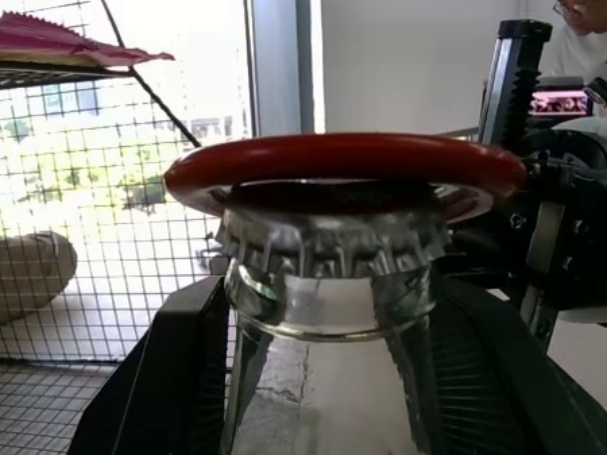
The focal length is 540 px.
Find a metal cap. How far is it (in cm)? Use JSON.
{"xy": [362, 228], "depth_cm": 6.7}
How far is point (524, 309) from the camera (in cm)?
15.4
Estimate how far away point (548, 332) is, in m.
0.156
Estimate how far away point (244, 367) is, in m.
0.077
